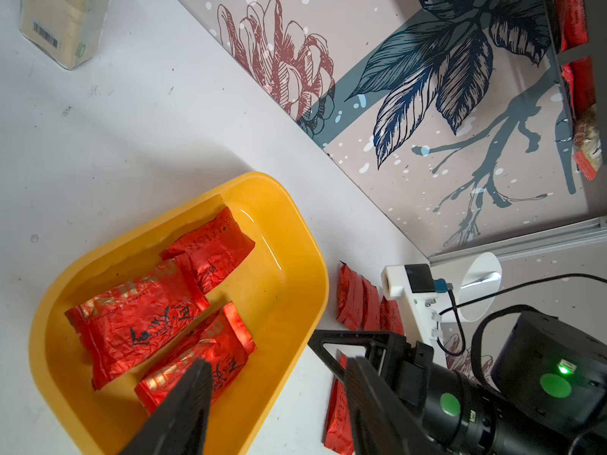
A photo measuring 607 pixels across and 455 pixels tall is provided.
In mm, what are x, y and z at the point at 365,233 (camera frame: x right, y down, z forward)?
(132, 11, 572)

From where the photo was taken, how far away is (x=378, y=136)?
0.57 meters

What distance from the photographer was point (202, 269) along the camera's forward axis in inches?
9.28

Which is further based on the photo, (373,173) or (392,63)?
(373,173)

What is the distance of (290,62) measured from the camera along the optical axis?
45.3 cm

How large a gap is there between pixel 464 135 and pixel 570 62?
10.98 inches

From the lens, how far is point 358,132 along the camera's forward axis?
1.847 ft

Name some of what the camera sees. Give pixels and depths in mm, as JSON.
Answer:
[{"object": "storage box", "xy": [288, 253], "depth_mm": 329}]

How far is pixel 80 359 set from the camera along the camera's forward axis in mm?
169

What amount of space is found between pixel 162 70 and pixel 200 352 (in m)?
0.30

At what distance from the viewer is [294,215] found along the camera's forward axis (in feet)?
1.00

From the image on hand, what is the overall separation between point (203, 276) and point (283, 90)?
1.284 feet

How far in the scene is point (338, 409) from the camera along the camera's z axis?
13.17 inches

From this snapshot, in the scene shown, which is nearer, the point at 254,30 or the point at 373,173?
the point at 254,30

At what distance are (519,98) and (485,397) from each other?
1.651ft

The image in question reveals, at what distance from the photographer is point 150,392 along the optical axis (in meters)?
0.18

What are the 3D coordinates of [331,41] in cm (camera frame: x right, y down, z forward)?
(4.5, -29.4, 42.9)

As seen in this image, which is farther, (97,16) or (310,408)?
(310,408)
